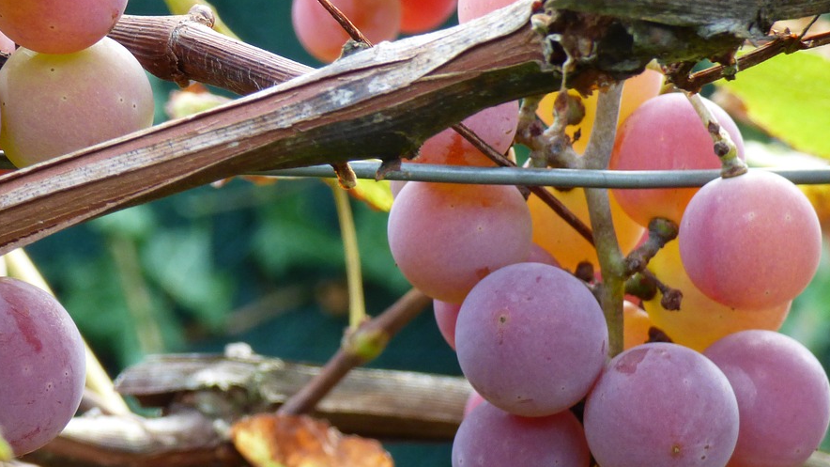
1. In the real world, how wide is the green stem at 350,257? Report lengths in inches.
Maybe 0.1 in.
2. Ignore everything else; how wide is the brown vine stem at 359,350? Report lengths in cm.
That'd be about 0.5 cm.
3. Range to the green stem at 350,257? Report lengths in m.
That's 0.274 m.
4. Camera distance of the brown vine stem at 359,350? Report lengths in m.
The brown vine stem at 359,350 sits about 0.256 m away.
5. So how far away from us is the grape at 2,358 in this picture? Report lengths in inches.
Around 6.8 in.
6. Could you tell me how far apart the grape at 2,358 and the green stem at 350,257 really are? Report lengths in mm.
roughly 109 mm
